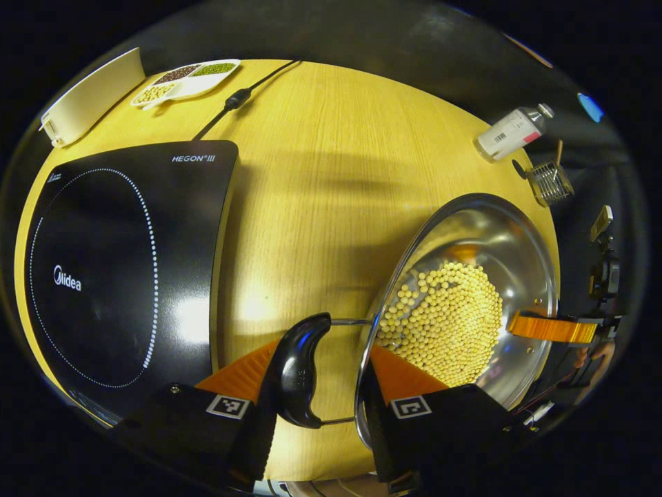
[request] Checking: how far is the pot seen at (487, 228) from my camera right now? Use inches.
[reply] approx. 6.6in
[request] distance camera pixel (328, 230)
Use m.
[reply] approx. 0.175m
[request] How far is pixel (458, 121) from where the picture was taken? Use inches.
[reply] approx. 10.9in
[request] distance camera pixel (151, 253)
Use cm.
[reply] approx. 10.1cm
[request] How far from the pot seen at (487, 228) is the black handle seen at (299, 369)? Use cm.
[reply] approx. 20.0cm
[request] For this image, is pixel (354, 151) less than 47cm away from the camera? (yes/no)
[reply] yes
